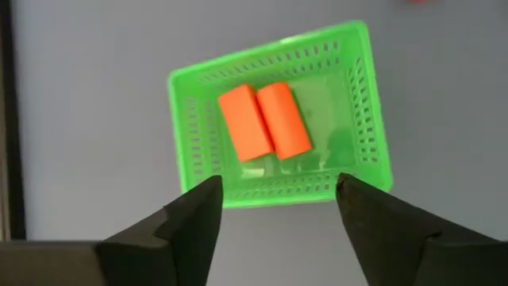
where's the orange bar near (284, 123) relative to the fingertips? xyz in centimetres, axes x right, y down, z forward (1.3, -3.7, 9.6)
